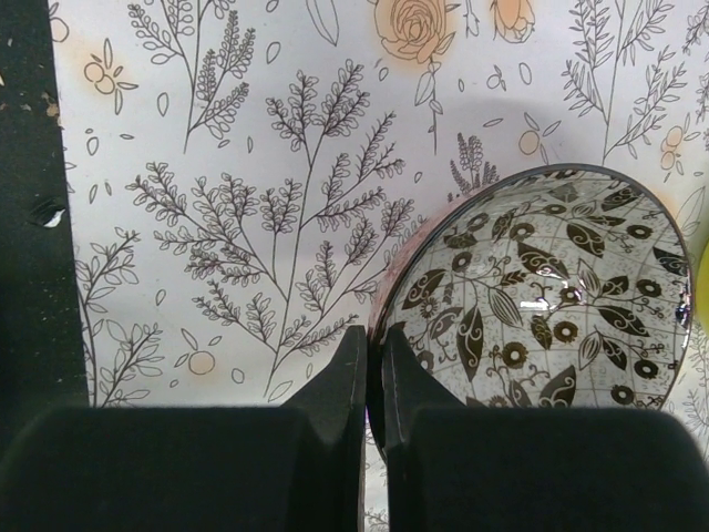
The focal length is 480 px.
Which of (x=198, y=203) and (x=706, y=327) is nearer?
(x=198, y=203)

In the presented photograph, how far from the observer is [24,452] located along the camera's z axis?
0.110 feet

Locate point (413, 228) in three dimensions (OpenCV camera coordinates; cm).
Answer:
(2.3, -1.4, 18.0)

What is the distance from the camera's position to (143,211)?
15.3 cm

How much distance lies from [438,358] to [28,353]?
0.140 metres

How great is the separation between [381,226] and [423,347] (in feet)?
0.158

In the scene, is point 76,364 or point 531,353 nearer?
point 76,364

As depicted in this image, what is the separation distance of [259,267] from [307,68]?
0.223 ft

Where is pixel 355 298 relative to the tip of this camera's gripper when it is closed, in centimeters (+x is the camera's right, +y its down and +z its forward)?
(-0.8, -0.8, 3.2)

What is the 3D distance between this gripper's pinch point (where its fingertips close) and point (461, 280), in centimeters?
4.7

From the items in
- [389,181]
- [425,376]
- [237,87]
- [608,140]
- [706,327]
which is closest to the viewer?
[425,376]

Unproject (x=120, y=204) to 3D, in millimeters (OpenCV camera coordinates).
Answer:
(-72, -19, 151)

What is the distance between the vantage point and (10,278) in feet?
0.509

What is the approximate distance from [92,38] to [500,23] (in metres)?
0.131

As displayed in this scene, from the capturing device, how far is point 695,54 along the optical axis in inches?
7.64

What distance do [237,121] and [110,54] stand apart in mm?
38

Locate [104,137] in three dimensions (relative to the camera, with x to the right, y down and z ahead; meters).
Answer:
(-0.073, -0.038, 0.145)

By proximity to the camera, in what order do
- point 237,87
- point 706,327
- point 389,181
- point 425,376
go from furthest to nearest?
point 706,327 → point 389,181 → point 237,87 → point 425,376

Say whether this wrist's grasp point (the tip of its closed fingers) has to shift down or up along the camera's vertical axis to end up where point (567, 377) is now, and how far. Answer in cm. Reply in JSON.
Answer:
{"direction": "down", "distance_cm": 2.4}

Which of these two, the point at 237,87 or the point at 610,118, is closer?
the point at 237,87

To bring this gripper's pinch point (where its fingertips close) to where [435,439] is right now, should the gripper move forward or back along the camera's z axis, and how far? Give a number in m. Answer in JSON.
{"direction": "back", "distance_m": 0.115}

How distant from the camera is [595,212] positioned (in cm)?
15.4

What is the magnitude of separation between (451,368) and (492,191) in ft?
0.269

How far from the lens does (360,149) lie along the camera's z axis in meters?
0.166

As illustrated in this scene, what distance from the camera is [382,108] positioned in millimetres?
165

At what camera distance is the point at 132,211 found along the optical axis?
0.500 feet

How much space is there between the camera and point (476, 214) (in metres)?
0.160
